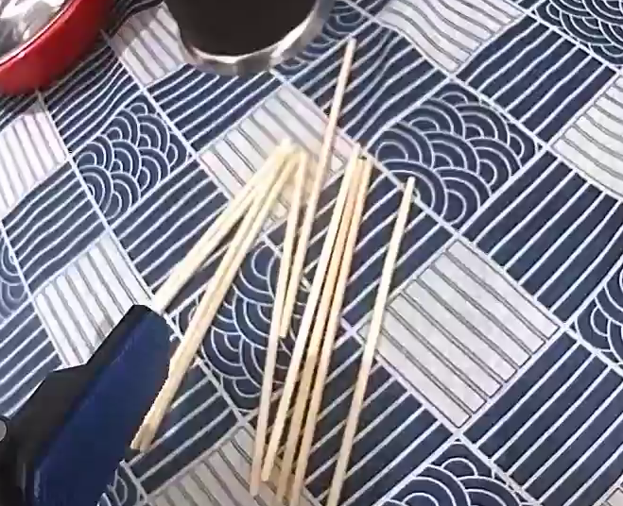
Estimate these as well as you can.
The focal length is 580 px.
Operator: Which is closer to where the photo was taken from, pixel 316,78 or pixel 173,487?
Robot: pixel 173,487
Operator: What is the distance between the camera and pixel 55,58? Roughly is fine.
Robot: around 0.39 m
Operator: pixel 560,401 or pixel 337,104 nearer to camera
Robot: pixel 560,401
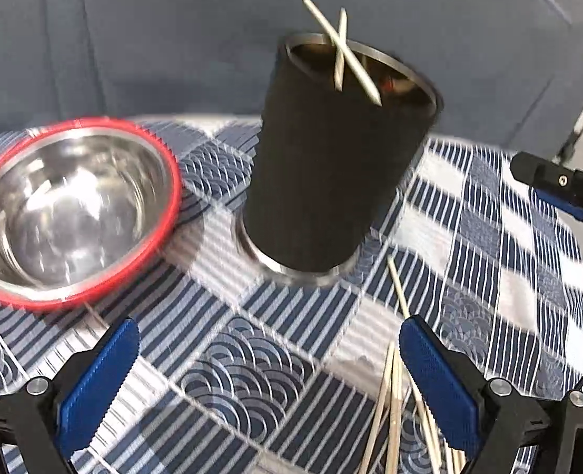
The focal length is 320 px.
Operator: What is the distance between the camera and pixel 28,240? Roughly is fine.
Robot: around 0.19 m
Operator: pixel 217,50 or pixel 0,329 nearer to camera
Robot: pixel 0,329
